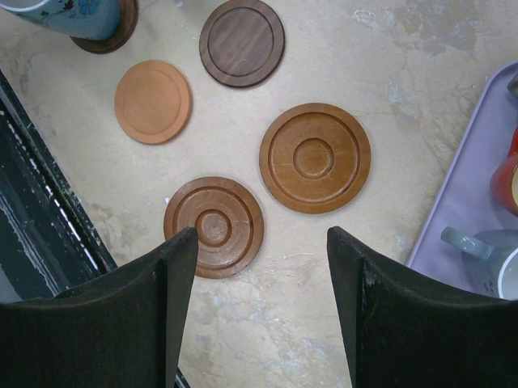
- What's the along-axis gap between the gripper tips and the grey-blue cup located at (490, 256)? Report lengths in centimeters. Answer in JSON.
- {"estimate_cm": 3.2}
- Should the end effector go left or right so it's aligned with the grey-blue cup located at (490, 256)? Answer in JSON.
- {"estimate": "right"}
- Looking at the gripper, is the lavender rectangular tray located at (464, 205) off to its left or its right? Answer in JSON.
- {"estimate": "right"}
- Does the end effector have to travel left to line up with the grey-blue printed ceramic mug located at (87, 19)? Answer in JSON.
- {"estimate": true}
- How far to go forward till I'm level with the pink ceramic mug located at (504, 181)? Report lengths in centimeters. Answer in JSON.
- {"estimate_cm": 8.9}
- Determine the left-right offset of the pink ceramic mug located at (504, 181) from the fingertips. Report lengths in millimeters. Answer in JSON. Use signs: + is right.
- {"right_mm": 197}
